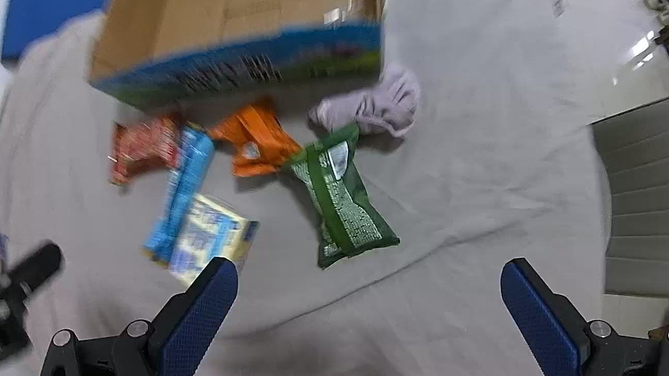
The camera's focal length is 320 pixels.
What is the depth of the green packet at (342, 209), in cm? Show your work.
Real size ≈ 10.9 cm
Opposite edges: (317, 140), (359, 254)
Size in the image = √((359 − 317)² + (254 − 140)²) = 121 px
Distance from the camera = focal length × real size ÷ size in the image = 320 × 10.9 ÷ 121 = 28.8 cm
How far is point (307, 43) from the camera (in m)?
0.245
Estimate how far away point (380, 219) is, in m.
0.286
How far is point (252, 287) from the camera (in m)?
0.288
